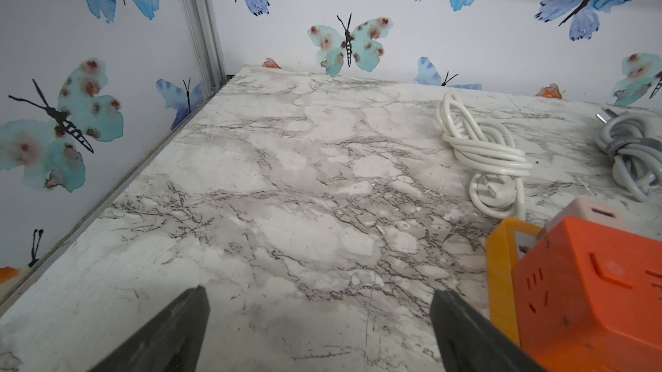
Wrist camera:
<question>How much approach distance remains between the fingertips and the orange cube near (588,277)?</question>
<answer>17 mm</answer>
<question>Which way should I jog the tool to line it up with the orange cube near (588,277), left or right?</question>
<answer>Right</answer>
